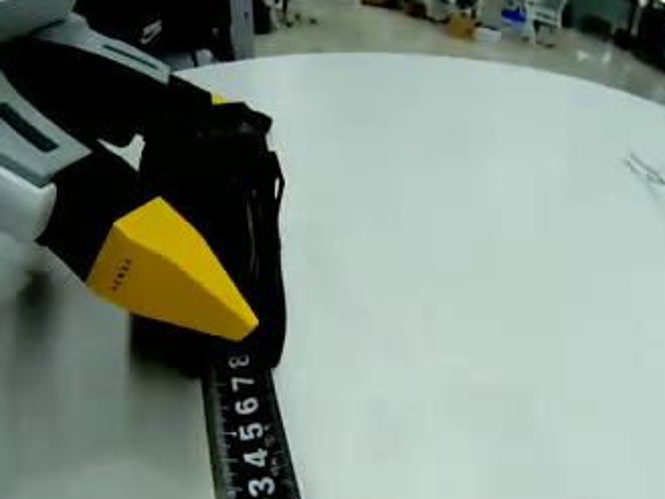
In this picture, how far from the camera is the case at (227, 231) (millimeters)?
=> About 135 mm
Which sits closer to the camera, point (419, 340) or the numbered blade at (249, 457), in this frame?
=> The numbered blade at (249, 457)
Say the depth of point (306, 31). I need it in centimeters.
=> About 328.9 cm
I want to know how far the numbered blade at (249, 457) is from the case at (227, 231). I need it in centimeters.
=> About 7.2 cm
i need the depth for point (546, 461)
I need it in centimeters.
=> About 13.0 cm
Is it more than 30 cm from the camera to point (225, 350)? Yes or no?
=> No
